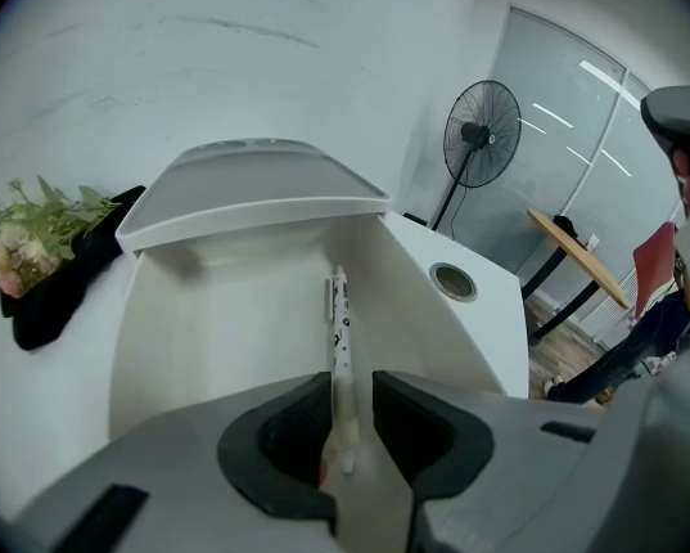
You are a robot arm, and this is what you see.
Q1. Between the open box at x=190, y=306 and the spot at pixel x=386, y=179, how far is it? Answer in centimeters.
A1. 121.3 cm.

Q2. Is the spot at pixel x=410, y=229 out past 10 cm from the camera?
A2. Yep.

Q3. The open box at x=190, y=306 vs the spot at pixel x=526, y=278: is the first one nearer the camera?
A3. Yep.

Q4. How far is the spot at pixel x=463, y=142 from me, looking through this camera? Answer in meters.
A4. 1.160 m.

